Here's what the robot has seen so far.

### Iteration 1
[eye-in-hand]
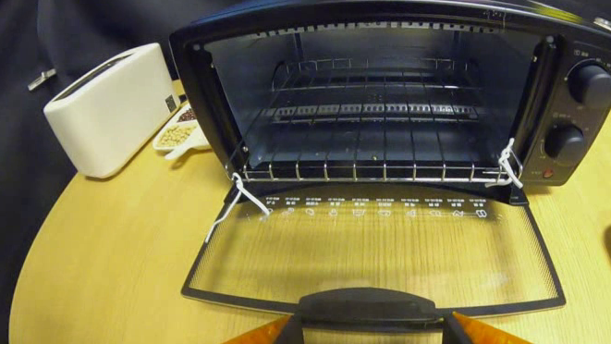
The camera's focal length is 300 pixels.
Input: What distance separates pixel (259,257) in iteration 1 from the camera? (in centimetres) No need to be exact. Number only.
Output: 26

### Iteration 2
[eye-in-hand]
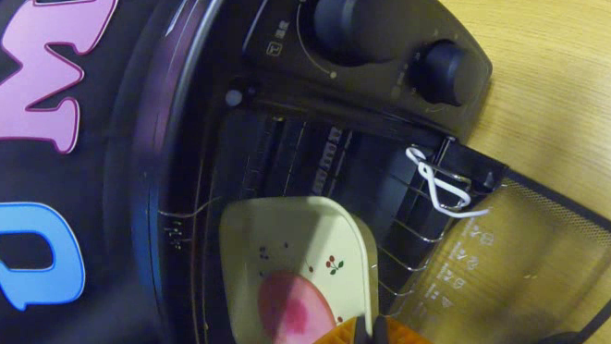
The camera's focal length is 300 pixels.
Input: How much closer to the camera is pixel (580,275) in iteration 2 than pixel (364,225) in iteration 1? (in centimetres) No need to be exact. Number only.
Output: 13
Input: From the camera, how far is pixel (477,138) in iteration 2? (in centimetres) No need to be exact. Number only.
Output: 20
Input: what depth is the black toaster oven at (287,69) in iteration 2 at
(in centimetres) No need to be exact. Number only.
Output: 9
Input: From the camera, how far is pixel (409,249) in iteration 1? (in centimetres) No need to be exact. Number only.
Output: 23
